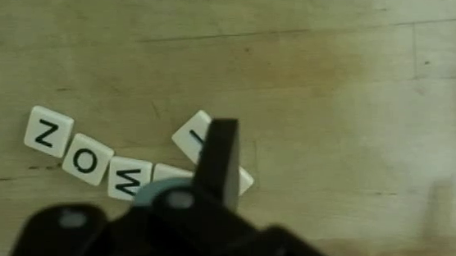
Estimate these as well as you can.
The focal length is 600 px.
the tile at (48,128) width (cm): 1.9
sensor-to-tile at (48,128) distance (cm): 26.5
